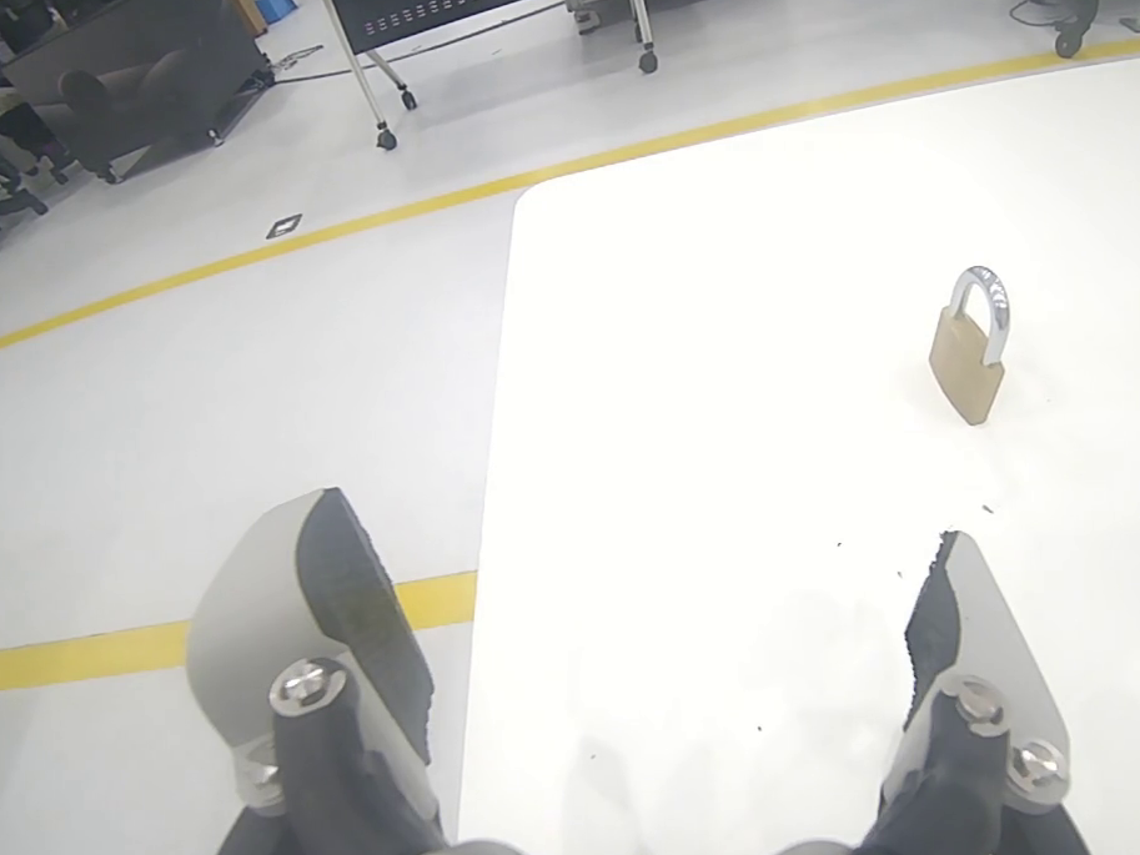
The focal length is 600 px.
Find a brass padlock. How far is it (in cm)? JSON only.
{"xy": [969, 362], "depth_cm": 25.6}
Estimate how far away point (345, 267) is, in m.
1.912
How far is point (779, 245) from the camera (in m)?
0.365
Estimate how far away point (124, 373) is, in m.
1.856
